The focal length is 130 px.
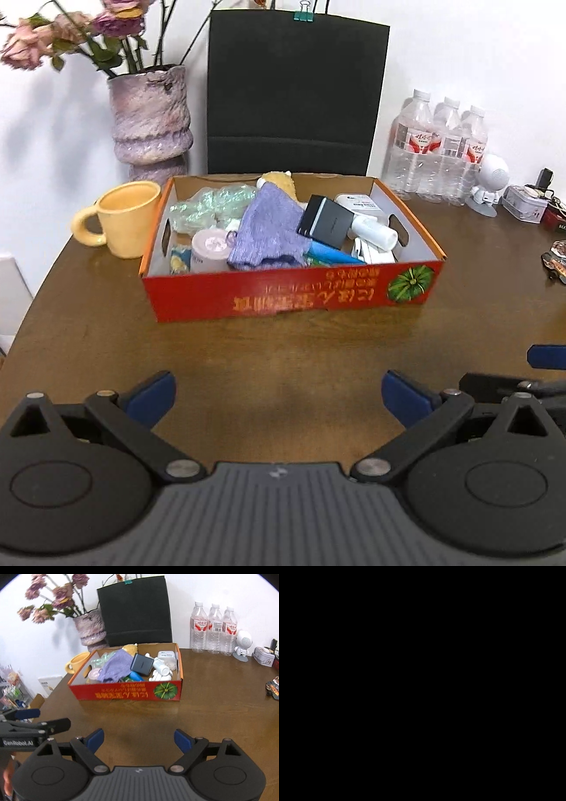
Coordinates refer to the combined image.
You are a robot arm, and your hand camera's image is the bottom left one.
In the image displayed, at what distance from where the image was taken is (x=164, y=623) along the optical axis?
38.1cm

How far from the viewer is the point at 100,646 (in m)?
0.536

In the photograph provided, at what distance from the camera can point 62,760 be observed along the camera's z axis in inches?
2.19

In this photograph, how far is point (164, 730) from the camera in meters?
0.277

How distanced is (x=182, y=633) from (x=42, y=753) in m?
0.603

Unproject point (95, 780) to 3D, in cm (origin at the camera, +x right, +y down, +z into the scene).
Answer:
(-2.0, 3.5, 4.7)

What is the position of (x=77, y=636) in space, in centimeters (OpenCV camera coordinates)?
(-35.4, -35.8, 61.2)

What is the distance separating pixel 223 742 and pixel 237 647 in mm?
576

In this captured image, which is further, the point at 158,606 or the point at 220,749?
the point at 158,606

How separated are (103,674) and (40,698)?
1291mm

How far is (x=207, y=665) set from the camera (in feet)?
1.399

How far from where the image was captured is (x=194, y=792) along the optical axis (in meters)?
0.039

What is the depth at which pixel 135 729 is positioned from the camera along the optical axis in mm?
292

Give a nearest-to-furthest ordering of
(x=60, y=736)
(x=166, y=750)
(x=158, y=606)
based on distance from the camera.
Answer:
(x=166, y=750), (x=60, y=736), (x=158, y=606)

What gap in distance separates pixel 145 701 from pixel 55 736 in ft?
0.931

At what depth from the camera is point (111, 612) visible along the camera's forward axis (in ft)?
1.273

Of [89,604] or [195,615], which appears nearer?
[195,615]
